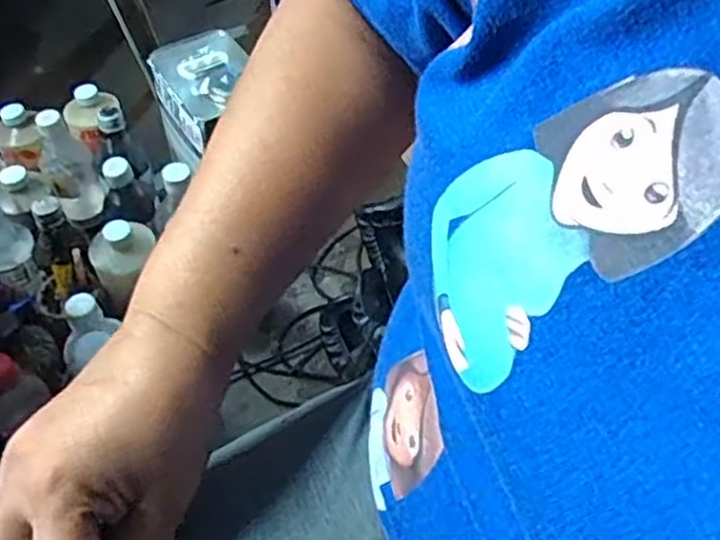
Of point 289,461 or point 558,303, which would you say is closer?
point 558,303

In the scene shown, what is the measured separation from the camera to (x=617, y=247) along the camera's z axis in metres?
0.16

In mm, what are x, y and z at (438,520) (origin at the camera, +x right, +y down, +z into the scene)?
(23, 73, 226)

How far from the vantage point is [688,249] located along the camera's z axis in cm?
15.2

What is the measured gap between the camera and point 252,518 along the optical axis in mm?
328

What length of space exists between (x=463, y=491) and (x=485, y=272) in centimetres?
6.8

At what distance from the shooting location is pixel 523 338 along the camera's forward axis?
0.17m

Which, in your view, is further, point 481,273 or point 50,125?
point 50,125

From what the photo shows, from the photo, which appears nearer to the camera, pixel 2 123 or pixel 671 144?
pixel 671 144

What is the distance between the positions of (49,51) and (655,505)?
4.446 feet

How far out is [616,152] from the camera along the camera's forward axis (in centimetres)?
16.4

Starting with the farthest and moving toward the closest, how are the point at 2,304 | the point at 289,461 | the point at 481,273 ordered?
the point at 2,304, the point at 289,461, the point at 481,273

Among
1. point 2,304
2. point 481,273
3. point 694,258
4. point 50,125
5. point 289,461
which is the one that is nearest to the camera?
point 694,258

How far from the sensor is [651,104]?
0.534ft

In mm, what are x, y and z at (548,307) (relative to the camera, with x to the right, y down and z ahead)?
(41, 8, 166)

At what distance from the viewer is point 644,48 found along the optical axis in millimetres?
166

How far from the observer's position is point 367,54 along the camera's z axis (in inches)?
12.56

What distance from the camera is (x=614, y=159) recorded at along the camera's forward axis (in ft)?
0.54

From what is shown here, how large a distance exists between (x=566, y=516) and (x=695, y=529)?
0.03m

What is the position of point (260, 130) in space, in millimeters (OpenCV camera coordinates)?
(-44, -62, 318)

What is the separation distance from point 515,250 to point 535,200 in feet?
0.04

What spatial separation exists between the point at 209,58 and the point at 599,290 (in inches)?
31.15

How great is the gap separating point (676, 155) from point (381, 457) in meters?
0.15
